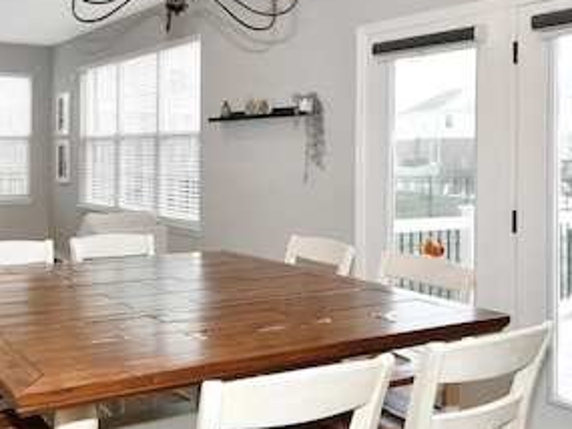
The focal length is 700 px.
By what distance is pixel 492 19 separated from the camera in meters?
3.49

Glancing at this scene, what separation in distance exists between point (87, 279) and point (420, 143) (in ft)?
7.04

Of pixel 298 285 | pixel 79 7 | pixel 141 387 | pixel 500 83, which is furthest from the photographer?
pixel 79 7

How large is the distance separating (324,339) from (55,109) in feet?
23.6

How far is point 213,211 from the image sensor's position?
5.41m

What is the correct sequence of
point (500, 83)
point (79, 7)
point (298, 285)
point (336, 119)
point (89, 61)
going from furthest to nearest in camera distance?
1. point (89, 61)
2. point (79, 7)
3. point (336, 119)
4. point (500, 83)
5. point (298, 285)

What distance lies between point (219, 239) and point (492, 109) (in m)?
2.45

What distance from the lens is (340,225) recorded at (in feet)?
14.2

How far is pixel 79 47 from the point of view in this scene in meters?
7.54

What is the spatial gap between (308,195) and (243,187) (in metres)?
0.73

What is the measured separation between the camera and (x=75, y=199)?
773 cm

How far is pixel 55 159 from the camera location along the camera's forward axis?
27.0 feet

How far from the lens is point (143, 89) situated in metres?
6.44

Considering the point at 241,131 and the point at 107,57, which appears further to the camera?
the point at 107,57

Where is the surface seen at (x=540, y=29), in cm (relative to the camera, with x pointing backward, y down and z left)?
(-328, -82, -109)

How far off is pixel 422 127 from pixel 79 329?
8.57ft

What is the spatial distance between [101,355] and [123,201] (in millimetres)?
5490

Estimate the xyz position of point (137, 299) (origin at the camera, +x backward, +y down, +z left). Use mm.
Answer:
(-2144, 266, 467)

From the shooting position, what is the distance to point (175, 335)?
1740mm

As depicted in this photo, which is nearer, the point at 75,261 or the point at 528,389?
the point at 528,389

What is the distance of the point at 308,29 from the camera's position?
14.7ft

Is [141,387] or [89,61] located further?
[89,61]

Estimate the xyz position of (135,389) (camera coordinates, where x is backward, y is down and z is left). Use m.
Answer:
(-1.41, 0.36, 0.31)
